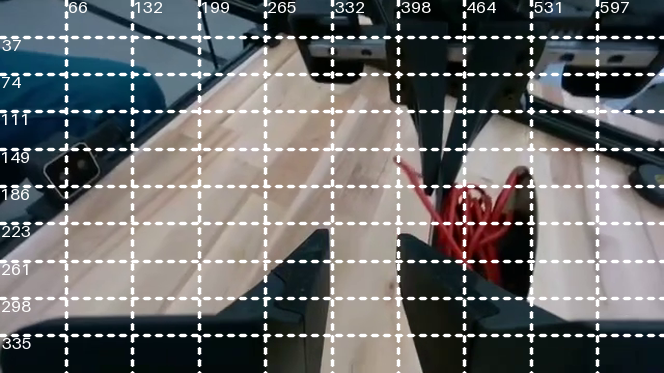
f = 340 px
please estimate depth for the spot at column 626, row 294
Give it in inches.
approximately 14.7 in
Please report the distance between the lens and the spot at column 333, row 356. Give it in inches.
approximately 10.8 in
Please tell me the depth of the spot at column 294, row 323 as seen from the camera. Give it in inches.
approximately 2.1 in
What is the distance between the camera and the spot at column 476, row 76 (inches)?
approximately 6.2 in
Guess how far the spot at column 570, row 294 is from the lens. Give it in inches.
approximately 14.2 in
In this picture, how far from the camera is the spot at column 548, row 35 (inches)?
approximately 6.4 in
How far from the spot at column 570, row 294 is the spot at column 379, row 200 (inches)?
approximately 9.0 in
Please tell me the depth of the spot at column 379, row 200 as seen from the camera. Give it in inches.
approximately 15.5 in
